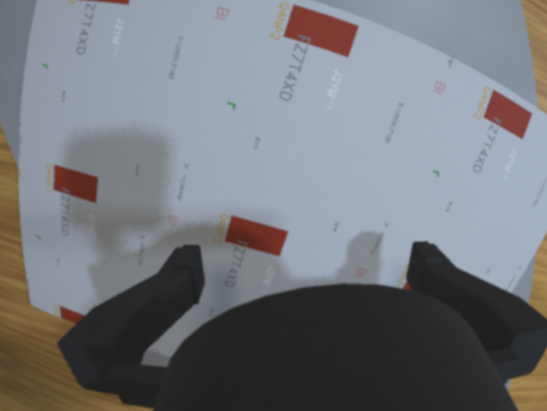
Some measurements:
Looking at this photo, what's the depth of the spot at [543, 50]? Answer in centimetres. 12.2 cm
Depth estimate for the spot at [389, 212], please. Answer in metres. 0.156 m
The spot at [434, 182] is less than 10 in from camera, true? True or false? true
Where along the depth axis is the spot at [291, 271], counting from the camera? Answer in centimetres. 17.0 cm
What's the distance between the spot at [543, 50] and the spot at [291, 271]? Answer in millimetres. 173 mm
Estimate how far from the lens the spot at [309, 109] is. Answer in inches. 5.5 in
